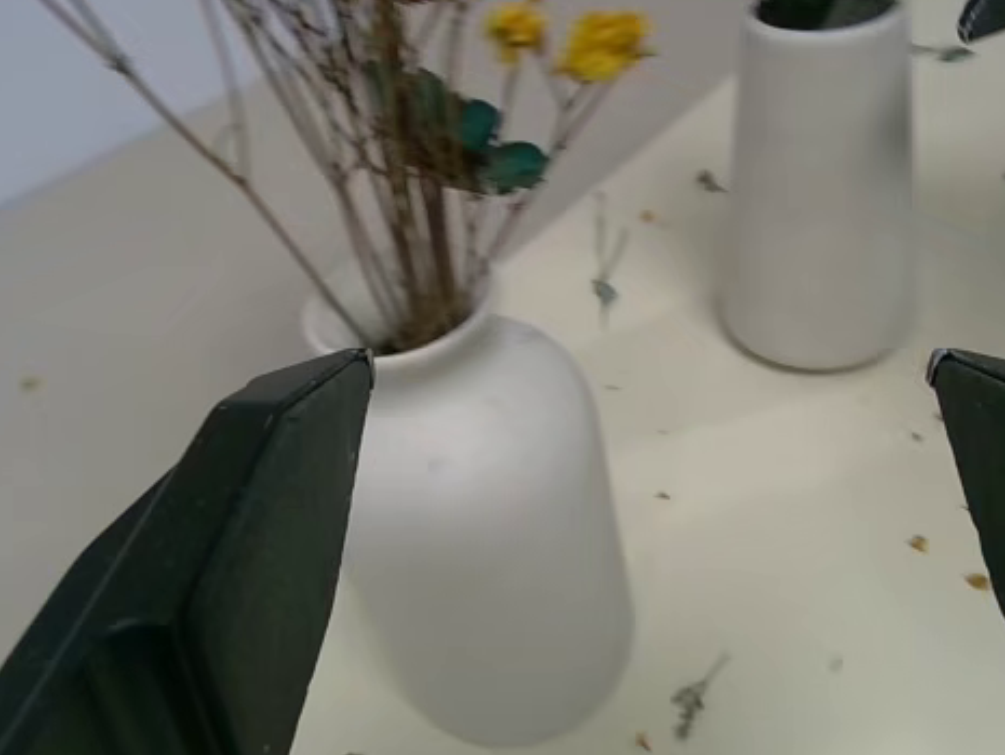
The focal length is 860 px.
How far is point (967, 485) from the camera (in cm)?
9.6
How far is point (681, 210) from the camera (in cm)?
45.3
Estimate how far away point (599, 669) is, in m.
0.24
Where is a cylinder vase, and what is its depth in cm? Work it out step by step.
Pixel: (820, 180)
Edge pixels: (732, 173), (911, 181)
Size in pixels = sqrt((911 - 732)^2 + (181 - 173)^2) = 179 px
Actual size ≈ 6.4 cm
Depth = focal length * actual size / size in pixels = 860 * 6.4 / 179 = 30.7 cm
